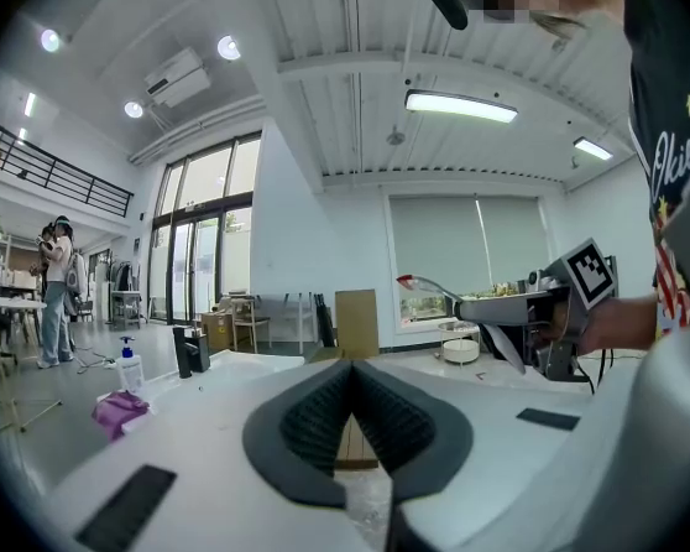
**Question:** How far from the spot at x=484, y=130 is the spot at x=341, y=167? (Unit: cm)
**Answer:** Approximately 208.4 centimetres.

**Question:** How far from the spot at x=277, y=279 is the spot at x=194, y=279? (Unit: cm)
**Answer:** Approximately 217.2 centimetres.

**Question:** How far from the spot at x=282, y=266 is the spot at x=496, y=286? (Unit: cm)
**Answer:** Approximately 364.5 centimetres.

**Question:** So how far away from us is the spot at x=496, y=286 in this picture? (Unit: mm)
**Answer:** About 2718 millimetres from the camera.

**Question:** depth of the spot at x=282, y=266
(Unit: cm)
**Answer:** About 285.5 centimetres from the camera.

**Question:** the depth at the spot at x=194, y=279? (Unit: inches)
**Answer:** Estimated at 132.3 inches.

